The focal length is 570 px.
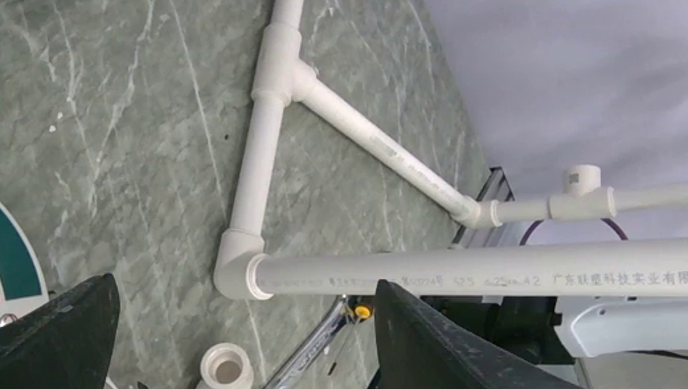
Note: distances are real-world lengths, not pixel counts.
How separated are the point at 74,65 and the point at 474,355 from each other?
0.350m

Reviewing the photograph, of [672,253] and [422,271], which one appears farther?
[422,271]

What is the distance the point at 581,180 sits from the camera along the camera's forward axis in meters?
0.665

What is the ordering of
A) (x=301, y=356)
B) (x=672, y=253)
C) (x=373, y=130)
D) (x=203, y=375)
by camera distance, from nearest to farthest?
(x=672, y=253) < (x=203, y=375) < (x=301, y=356) < (x=373, y=130)

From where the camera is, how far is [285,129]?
1.693 feet

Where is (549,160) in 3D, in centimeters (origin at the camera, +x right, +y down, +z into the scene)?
(27.7, -4.5, 82.4)

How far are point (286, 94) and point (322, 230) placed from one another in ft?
0.446

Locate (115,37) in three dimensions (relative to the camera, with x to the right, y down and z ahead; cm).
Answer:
(-16.0, -11.0, 38.8)

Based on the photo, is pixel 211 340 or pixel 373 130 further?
pixel 373 130

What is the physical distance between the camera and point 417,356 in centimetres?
10.7

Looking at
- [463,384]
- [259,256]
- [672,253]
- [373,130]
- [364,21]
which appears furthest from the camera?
[364,21]

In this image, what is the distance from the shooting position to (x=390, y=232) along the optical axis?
63.0 centimetres

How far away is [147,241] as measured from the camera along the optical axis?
38.7cm

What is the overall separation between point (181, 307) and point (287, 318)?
11.2 cm

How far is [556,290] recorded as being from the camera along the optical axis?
281 mm

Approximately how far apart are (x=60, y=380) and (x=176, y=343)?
309 mm

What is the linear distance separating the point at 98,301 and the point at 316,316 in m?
0.403

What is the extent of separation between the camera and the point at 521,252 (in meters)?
0.293

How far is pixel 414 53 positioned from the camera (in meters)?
0.721

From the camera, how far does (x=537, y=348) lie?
1.875ft

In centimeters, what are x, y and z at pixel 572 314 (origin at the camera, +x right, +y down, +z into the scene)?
(20.9, 11.2, 55.4)

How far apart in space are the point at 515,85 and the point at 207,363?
1.882 ft
